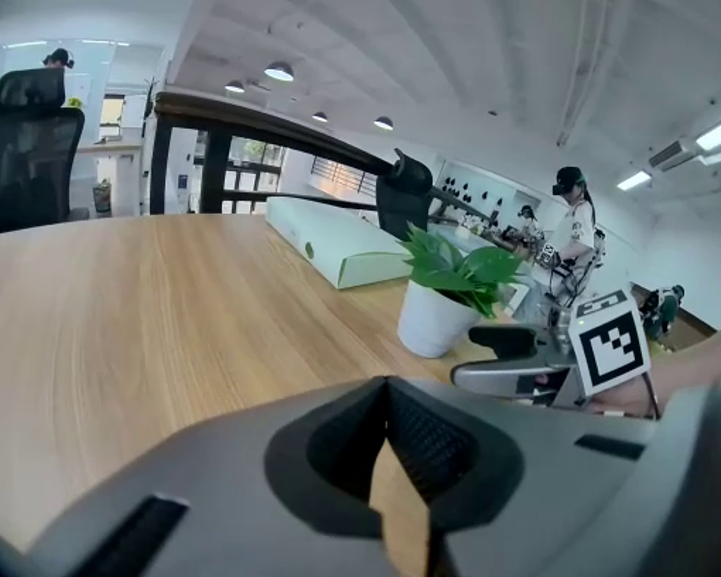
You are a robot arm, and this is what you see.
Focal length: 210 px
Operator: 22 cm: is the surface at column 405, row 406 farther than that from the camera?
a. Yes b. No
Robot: b
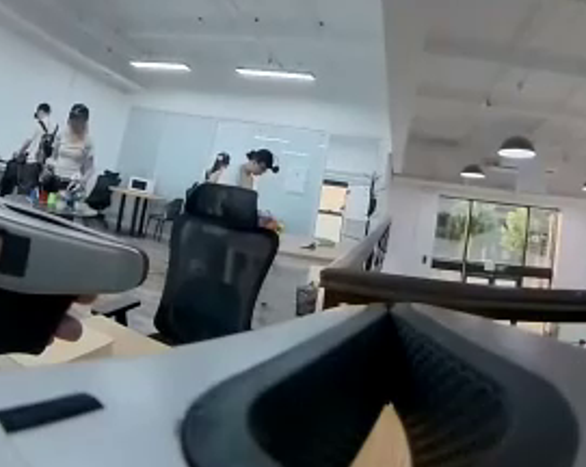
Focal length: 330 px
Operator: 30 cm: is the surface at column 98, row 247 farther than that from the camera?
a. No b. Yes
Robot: a
